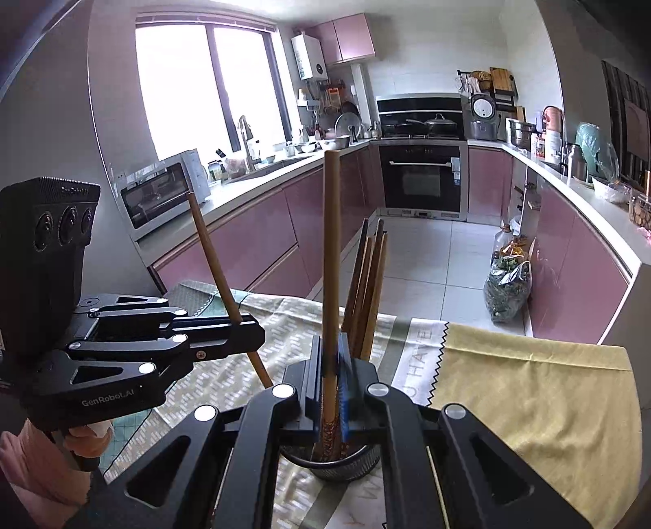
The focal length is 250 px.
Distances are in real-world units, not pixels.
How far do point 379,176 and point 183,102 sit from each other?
1.81 metres

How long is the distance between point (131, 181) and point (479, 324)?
1.70 metres

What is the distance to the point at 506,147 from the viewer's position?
134.7 cm

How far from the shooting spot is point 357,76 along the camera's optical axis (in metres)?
2.01

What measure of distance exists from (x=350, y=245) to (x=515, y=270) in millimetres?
1270

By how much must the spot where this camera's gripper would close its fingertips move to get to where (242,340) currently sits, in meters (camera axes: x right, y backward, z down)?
(-0.048, -0.002, -0.004)

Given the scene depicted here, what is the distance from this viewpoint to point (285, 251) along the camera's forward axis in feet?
4.03

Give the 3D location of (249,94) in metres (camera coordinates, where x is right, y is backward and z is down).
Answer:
(-0.651, -1.589, -1.572)

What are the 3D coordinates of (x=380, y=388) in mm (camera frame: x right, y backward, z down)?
(18, -79, 36)

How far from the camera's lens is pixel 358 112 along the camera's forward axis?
7.533ft

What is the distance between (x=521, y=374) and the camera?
0.722 feet

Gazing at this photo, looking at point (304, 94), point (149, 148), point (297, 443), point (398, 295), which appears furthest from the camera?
point (304, 94)

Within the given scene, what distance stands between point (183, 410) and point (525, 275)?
1369 mm

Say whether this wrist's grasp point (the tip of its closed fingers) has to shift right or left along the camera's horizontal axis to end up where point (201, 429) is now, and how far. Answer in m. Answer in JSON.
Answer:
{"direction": "left", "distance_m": 0.038}

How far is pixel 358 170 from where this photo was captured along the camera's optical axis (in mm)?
1963

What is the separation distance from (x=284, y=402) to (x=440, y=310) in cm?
140.2

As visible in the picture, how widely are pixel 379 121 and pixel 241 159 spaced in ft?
5.49

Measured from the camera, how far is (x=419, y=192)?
213.6 cm

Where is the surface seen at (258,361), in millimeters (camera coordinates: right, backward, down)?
(-42, -144, 49)

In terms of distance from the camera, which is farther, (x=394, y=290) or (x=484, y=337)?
(x=394, y=290)

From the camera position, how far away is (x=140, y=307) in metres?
0.14

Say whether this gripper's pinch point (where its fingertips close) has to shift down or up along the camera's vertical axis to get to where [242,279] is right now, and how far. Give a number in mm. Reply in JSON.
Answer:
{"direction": "up", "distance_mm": 45}

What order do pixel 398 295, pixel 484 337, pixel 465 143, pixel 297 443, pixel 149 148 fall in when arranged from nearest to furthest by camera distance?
pixel 297 443, pixel 484 337, pixel 149 148, pixel 398 295, pixel 465 143

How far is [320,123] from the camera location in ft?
6.99

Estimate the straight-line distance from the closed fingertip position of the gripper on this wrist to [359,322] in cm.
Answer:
5.4

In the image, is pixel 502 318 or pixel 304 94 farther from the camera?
pixel 304 94
